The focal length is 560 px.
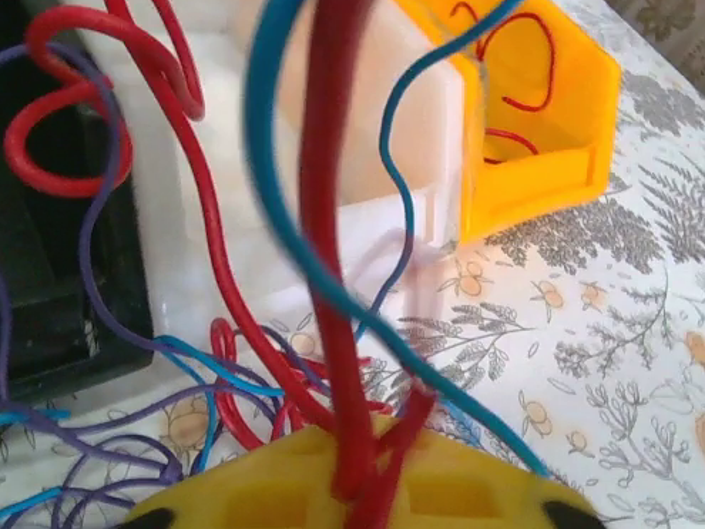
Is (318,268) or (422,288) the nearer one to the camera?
(318,268)

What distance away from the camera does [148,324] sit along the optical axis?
14.1 centimetres

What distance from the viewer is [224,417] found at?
17.1 centimetres

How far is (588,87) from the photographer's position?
27.4cm

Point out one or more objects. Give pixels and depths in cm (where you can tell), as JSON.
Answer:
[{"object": "blue cable", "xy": [254, 99]}, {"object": "purple strands", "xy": [86, 263]}, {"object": "looped red wire", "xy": [551, 70]}, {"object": "orange bin", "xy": [556, 156], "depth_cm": 25.7}, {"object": "red cable", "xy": [328, 255]}]

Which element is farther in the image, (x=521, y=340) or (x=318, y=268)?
(x=521, y=340)

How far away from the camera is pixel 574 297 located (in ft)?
0.907

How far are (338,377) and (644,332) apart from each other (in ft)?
0.861

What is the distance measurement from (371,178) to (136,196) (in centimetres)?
11.8

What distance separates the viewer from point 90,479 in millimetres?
150

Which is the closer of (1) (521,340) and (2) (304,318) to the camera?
(2) (304,318)

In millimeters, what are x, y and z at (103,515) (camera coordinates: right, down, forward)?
(-65, 66, 146)

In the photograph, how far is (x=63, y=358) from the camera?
0.432 ft

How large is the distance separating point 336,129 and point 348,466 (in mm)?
43

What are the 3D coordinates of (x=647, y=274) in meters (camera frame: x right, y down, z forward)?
(0.167, 0.006, 0.315)

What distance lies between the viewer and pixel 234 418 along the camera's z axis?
0.172 meters

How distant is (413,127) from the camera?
8.12 inches

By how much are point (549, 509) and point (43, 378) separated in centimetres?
11.5
